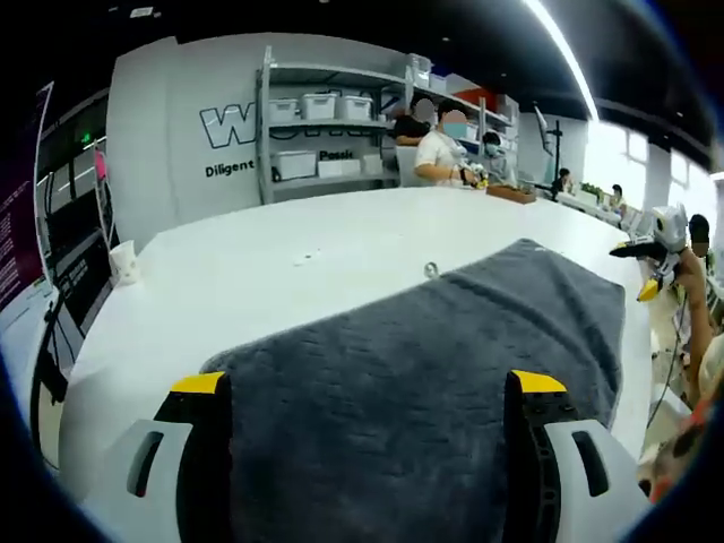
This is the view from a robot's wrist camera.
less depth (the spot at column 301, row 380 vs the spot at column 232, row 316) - The spot at column 301, row 380
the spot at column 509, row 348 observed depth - 220 mm
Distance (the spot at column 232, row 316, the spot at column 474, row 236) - 533 mm
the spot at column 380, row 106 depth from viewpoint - 2582 mm
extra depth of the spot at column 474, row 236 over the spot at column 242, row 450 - 419 mm
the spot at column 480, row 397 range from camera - 171 mm
